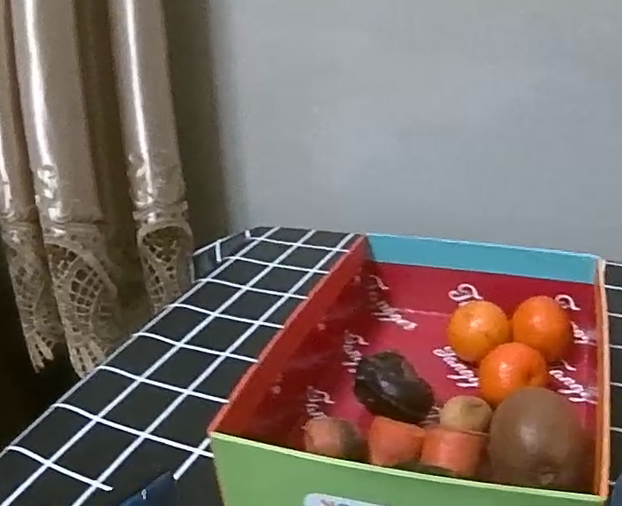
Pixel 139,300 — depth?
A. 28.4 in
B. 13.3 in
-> A
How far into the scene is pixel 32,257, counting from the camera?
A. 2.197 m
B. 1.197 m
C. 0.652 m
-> C
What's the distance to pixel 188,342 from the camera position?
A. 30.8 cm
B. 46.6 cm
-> B
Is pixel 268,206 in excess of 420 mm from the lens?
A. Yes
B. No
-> A
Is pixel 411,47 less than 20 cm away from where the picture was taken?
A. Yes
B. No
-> B
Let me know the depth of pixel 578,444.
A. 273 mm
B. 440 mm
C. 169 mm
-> A
